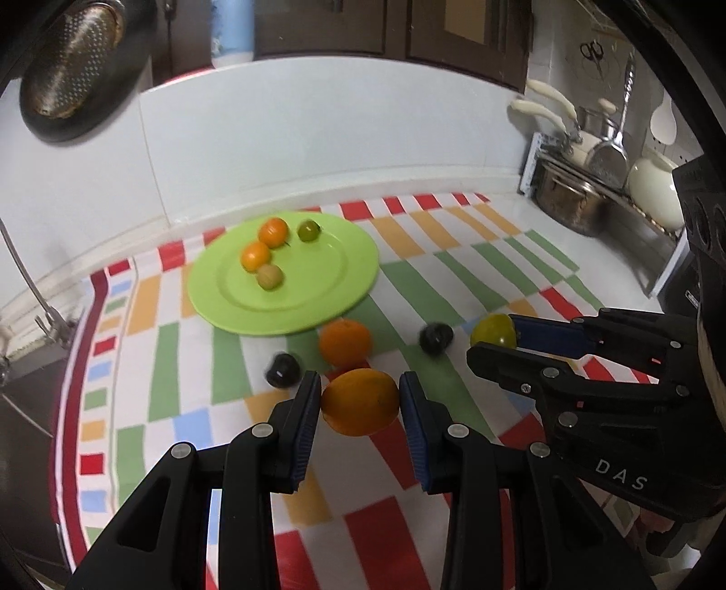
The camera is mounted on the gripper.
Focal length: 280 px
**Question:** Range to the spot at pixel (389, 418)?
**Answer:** ~11.5 centimeters

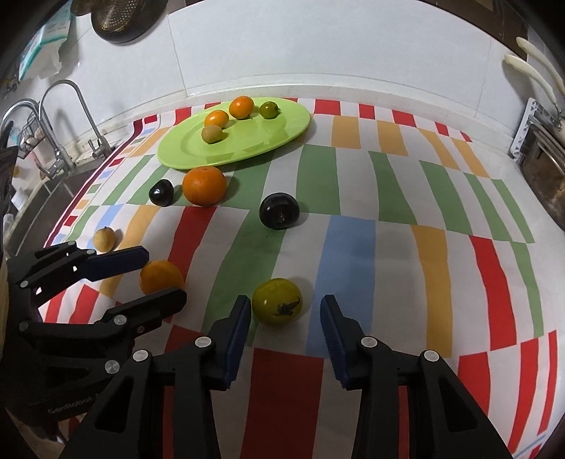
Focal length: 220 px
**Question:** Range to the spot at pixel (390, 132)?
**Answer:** ~26.3 centimeters

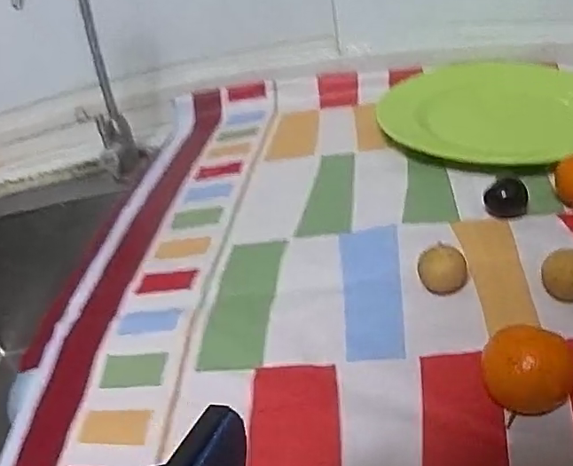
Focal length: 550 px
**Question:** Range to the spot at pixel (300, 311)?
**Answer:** ~29.2 centimeters

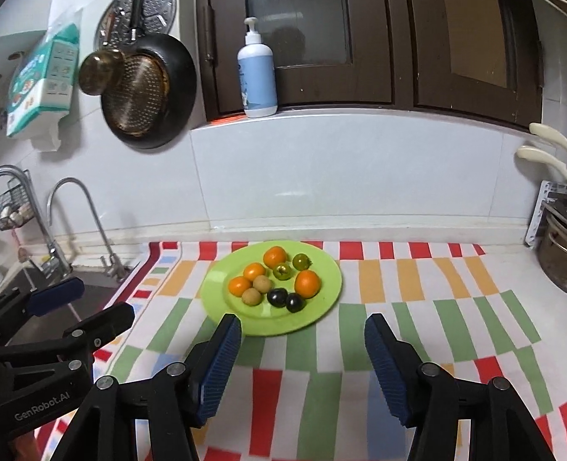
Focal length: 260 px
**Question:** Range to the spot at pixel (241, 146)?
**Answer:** ~43.2 centimeters

